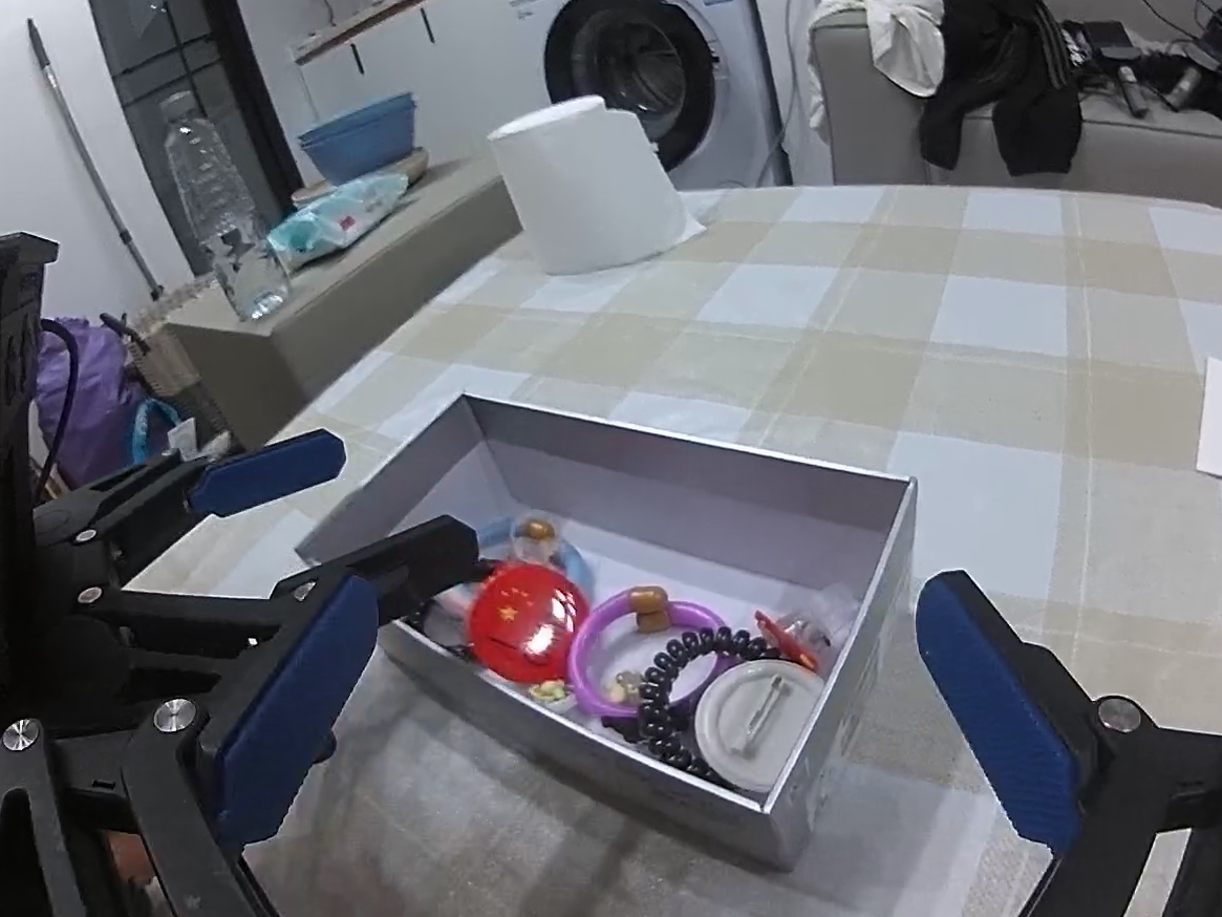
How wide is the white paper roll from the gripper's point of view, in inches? 4.6
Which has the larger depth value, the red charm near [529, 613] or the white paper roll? white paper roll
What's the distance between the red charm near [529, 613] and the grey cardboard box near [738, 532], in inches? 3.0
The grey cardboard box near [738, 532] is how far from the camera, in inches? 8.5
